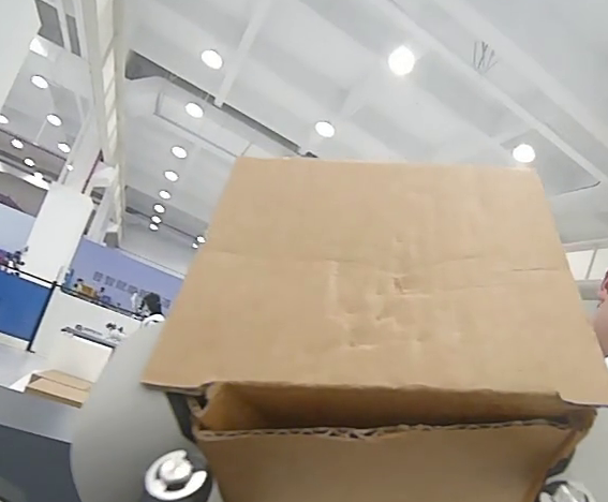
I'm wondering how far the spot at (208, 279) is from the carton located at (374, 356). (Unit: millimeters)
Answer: About 41 mm apart.
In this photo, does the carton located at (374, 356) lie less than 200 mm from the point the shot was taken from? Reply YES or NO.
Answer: YES
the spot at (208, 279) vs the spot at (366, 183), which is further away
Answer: It's the spot at (366, 183).
